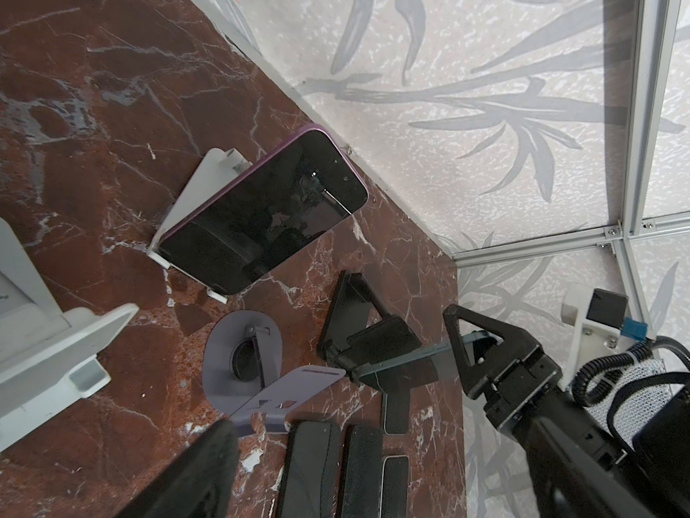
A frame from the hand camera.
In camera coordinates, the blue-edged phone located at <399, 361> has a depth of 37.4 cm.
The real-world distance between the blue-edged phone located at <399, 361> and point <522, 372> is approximately 14.9 cm.
In the depth comparison of point <181, 181> and point <451, 264>, the closer one is point <181, 181>.
The picture puts point <522, 372> at a depth of 24.7 cm.
The scene depth at point <342, 356> is 39.5 cm.
Point <220, 254> lies at roughly 26.5 cm from the camera.
The distance of point <689, 26> from point <220, 254> is about 52.9 cm.
